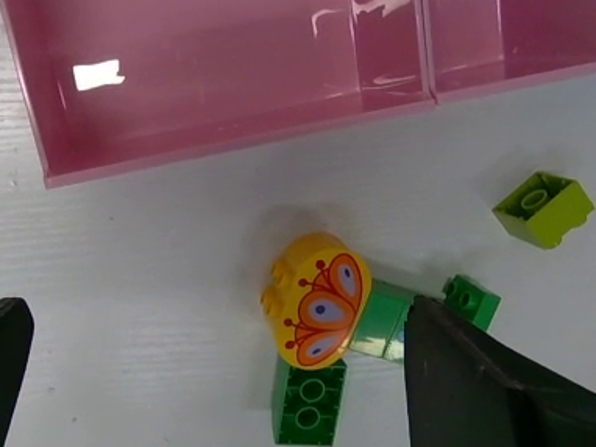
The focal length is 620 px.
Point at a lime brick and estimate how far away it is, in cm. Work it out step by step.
Location: (543, 209)
Edges: (516, 236), (578, 181)
Apparent span = √((578 - 516)² + (236 - 181)²) = 83 px
Physical span ≈ 3.9 cm
Depth = focal length · physical span / apparent span = 620 · 3.9 / 83 = 29.1 cm
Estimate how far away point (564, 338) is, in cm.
34.9
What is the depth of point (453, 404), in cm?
10.7
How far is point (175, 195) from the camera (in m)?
0.304
